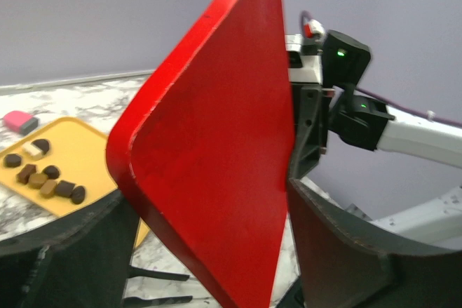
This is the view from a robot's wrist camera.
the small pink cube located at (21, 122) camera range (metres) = 0.602
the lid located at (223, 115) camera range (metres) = 0.175
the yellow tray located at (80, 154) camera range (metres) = 0.631
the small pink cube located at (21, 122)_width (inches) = 2.4
